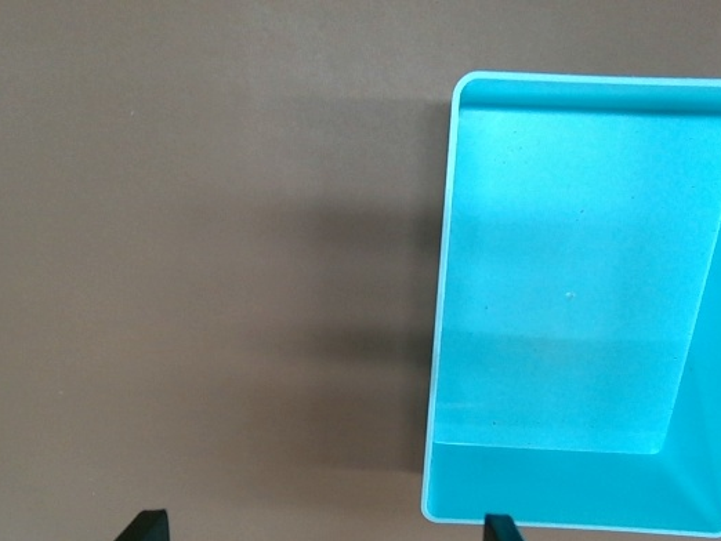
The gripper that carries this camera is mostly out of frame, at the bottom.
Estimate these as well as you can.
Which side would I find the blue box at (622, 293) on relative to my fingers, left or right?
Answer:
To center on the blue box, the arm must translate right.
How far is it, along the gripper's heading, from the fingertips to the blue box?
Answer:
Depth-wise, along the approach, the blue box lies in front of the fingers by 293 millimeters.
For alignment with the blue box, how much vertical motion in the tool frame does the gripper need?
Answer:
In the tool frame, the up-or-down offset from the tool line to the blue box is 60 millimeters up.
